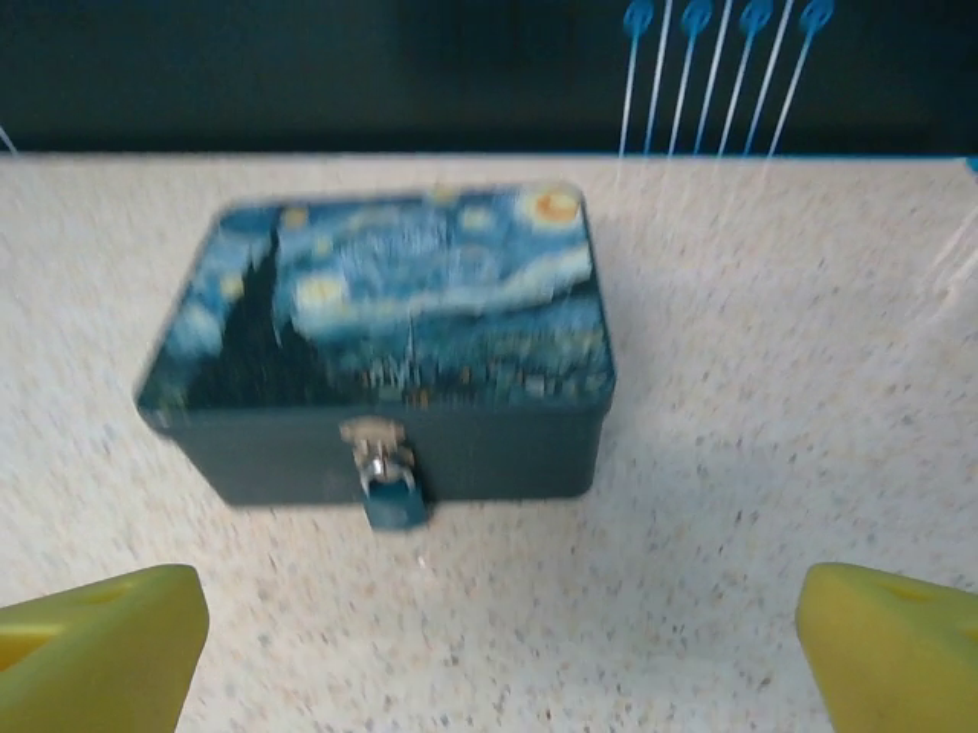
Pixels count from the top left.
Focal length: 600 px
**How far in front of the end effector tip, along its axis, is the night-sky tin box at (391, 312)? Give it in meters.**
Approximately 0.153 m

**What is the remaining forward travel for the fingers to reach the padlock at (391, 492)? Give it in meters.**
Approximately 0.125 m

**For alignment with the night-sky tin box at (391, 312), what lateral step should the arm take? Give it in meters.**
Left: 0.041 m

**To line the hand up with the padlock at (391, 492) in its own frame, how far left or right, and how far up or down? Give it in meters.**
Left: 0.042 m, then down: 0.076 m

